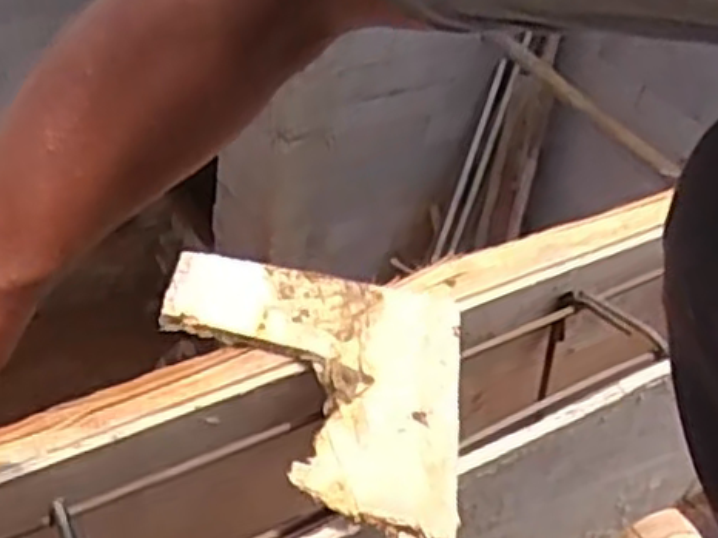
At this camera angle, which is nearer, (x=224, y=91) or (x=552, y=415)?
(x=224, y=91)

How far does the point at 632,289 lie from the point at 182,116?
53.6cm

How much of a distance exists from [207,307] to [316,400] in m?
0.095

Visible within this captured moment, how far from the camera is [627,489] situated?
80.4 cm

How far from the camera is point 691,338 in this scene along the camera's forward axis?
340 mm

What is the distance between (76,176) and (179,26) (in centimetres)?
6.6

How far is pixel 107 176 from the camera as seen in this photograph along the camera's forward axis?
33.7cm

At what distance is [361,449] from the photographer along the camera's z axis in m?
0.588

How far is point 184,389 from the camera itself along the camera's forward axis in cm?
60.2

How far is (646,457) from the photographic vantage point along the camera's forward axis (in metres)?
0.779

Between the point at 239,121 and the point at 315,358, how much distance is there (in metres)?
0.283

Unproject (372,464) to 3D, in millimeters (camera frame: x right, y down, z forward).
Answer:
(5, 114, 581)

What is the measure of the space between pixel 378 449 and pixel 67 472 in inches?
7.34

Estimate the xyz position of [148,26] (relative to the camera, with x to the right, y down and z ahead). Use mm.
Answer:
(-76, -88, 330)

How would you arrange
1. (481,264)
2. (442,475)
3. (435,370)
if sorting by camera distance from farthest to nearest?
(481,264) → (435,370) → (442,475)

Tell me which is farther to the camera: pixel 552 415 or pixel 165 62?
pixel 552 415

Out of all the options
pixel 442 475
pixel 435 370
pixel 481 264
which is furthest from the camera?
pixel 481 264

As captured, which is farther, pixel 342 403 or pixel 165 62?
pixel 342 403

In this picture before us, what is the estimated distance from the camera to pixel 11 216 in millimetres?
324

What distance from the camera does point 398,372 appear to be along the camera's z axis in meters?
0.634

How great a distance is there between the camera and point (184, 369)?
616mm

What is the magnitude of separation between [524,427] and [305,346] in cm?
14.6

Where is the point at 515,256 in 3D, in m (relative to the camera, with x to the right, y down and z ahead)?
(0.116, -0.011, 0.756)
